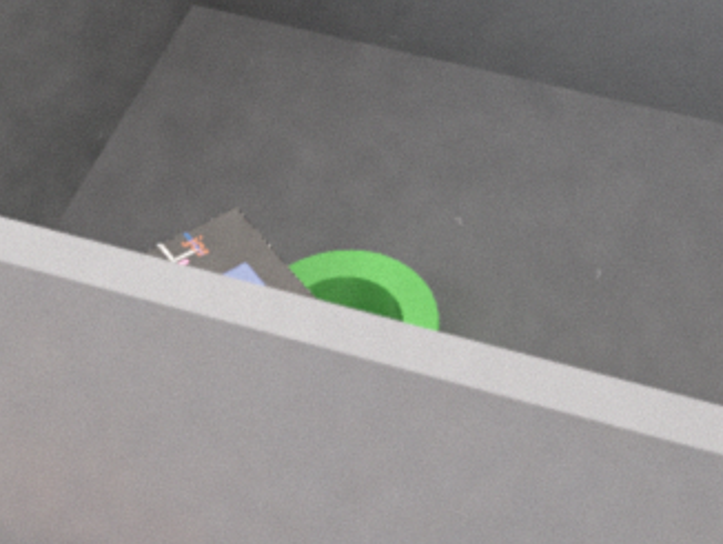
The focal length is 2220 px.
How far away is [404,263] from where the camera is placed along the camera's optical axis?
601 millimetres

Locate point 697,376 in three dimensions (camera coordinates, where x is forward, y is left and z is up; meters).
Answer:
(0.567, -0.086, -0.027)

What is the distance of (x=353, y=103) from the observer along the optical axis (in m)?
0.64

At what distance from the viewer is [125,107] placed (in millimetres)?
645

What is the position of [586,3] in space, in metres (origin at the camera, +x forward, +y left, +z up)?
(0.606, -0.061, 0.073)

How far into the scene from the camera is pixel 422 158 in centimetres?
62.4

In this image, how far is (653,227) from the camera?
600 millimetres

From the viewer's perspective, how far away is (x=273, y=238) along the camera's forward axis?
611mm

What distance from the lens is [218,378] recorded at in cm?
32.7

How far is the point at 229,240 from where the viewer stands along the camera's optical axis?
548 mm

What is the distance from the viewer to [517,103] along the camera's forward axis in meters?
0.63
